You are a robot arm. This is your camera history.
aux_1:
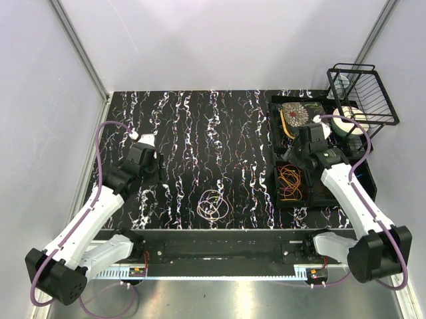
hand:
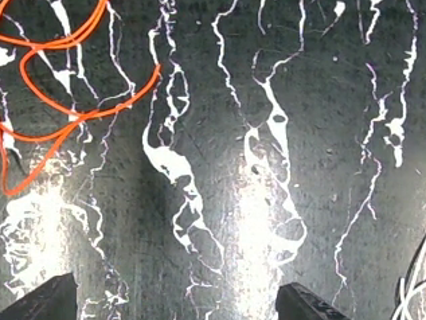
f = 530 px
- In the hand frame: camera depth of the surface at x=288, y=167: 0.293 m.
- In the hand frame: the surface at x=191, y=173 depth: 0.287 m.
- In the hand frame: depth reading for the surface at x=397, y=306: 0.303 m.
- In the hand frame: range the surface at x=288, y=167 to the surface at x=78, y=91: 0.120 m.
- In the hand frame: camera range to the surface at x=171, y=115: 0.284 m.
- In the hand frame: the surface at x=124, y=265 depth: 0.284 m.
